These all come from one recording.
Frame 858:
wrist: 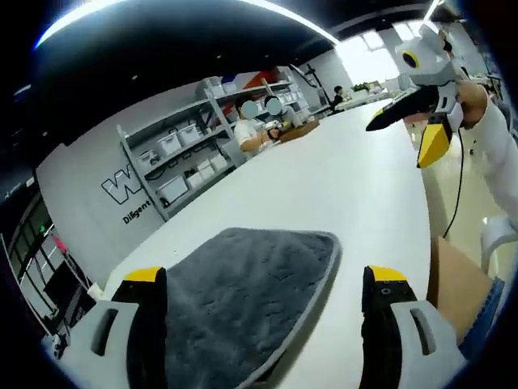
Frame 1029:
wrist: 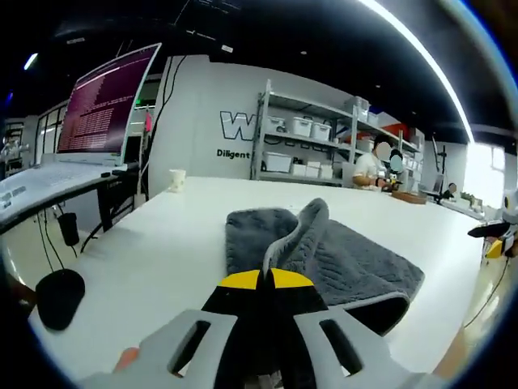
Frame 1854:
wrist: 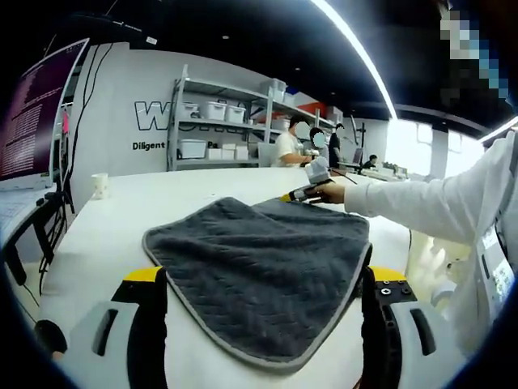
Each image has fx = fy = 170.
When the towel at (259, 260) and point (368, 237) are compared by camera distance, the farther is point (368, 237).
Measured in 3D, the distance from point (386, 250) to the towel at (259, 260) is 12 in.
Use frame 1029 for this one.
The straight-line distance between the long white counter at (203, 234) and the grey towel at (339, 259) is 10 in.
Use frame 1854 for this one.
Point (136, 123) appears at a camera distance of 74 in.
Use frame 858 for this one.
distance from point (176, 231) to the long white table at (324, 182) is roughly 25 in
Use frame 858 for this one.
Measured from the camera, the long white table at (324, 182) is 16 in away.
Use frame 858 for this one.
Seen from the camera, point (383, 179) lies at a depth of 11 in.
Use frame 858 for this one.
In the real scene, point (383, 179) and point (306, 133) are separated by 41 in, point to point.
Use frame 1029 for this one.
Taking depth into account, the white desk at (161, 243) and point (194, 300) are 6 in apart.
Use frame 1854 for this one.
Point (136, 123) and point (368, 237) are 113 in apart.
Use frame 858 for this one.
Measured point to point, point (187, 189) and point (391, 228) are 100 in apart.
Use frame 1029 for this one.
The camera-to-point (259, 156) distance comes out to 86 in.
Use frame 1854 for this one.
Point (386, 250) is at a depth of 12 in.
